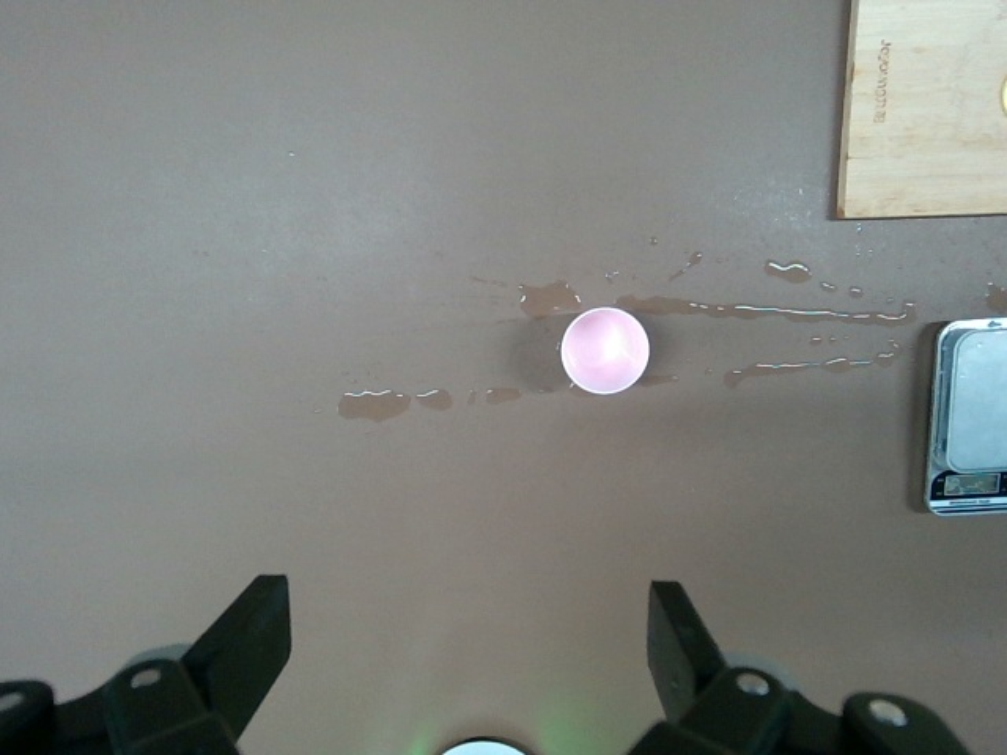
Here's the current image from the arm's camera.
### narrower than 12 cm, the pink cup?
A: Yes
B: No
A

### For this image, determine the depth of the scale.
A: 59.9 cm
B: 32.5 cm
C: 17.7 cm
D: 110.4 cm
A

